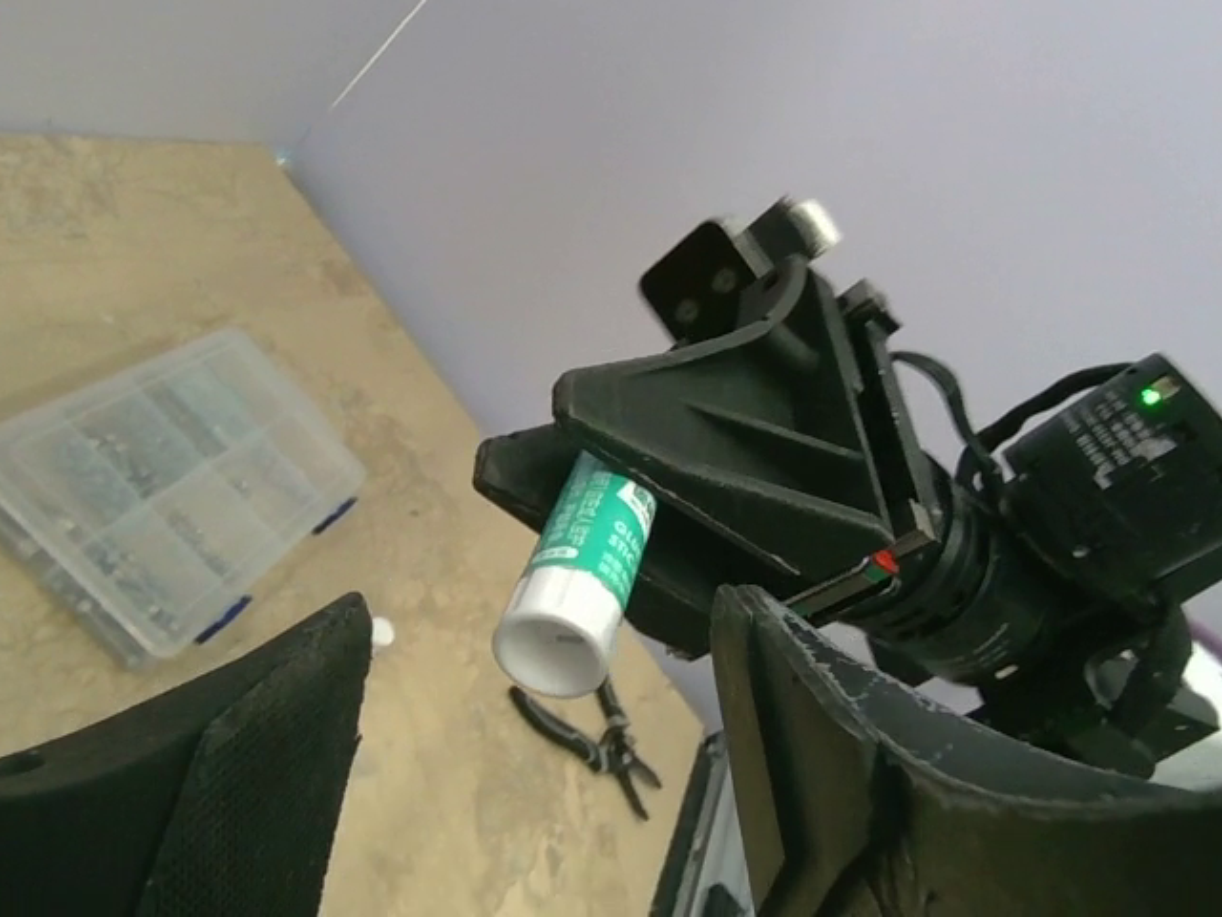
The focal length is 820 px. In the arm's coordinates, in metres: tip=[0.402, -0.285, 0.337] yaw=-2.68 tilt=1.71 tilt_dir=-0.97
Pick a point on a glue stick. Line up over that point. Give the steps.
Glue stick: pixel (566, 606)
Spot straight below the gripper: (554, 600)
Gap right in the picture ≈ -0.008 m
Gap up in the picture ≈ -0.015 m
Picture right, in the arm's axes = (cos(yaw), sin(yaw)) = (cos(-2.68), sin(-2.68)) = (-0.895, -0.445)
Picture up, in the arm's axes = (-sin(yaw), cos(yaw)) = (0.445, -0.895)
Move = gap right × picture right + gap up × picture up = -0.008 × (-0.895, -0.445) + (-0.015) × (0.445, -0.895) = (0.000, 0.017) m
Target = tip + move = (0.402, -0.285) + (0.000, 0.017) = (0.402, -0.268) m
Distance to move = √(0.000² + 0.017²) = 0.017 m
Already lined up (within 0.02 m)? 0.017 < 0.02, so yes
